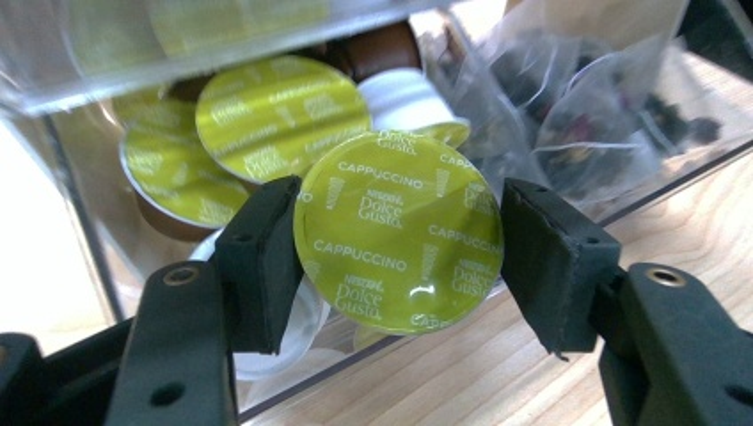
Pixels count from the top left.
How much is the width of the green-lidded cappuccino capsule (cm)?
4.7 cm
